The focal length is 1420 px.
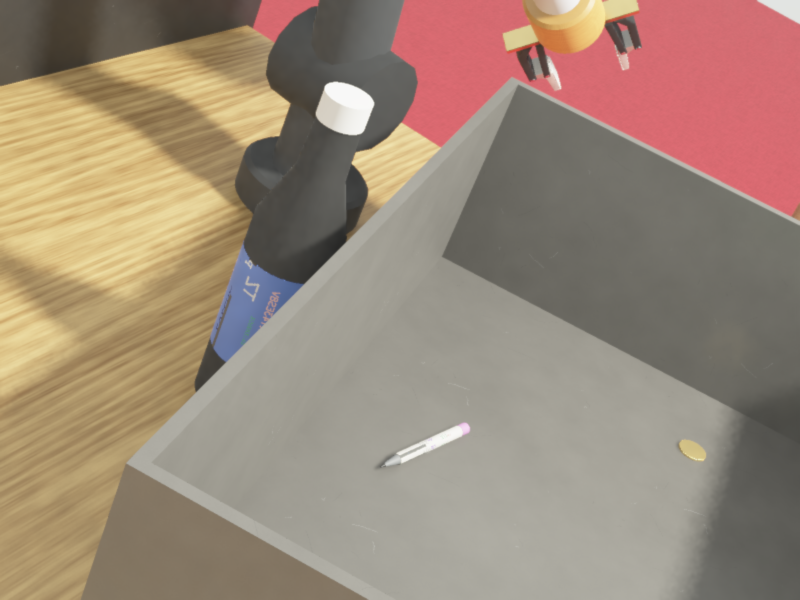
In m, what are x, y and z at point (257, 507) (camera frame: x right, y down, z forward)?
(-0.086, 0.126, 0.861)

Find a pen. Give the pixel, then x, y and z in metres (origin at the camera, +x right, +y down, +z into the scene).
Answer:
[427,445], at (0.019, 0.098, 0.959)

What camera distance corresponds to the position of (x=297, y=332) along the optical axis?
0.769m

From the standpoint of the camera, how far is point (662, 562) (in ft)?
3.142

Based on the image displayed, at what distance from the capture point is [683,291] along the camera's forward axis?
112.8 cm

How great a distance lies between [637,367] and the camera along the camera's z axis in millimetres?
1155

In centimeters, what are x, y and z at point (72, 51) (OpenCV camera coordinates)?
(-28.2, -21.4, 122.2)

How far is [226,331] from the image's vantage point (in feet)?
2.949

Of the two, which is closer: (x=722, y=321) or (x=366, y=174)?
(x=722, y=321)

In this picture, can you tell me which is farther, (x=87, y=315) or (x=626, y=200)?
(x=626, y=200)

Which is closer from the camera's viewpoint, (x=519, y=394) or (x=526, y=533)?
(x=526, y=533)

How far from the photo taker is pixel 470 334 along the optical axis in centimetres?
110.7

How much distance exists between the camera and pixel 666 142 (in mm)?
3793

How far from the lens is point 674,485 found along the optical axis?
103.7 centimetres

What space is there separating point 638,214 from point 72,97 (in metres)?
0.481

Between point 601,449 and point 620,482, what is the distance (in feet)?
0.113

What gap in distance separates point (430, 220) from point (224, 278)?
16.1cm

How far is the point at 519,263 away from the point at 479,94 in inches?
98.22
